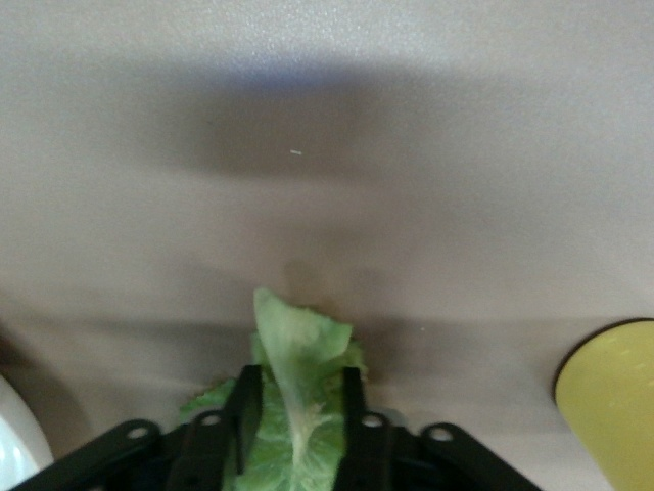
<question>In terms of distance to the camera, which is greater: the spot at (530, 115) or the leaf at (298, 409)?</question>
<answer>the leaf at (298, 409)</answer>
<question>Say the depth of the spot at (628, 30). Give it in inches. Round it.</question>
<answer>5 in</answer>
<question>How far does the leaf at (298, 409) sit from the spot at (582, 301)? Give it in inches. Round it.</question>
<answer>5 in</answer>
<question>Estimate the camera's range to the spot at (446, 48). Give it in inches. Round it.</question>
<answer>5 in</answer>
